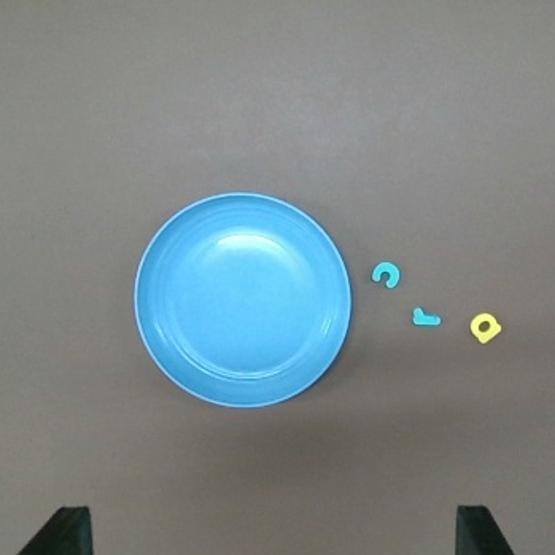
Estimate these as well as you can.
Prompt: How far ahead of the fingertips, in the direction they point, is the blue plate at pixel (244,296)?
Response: about 42.1 centimeters

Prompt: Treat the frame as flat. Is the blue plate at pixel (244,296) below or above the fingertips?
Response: above

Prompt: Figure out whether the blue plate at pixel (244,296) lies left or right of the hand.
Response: left

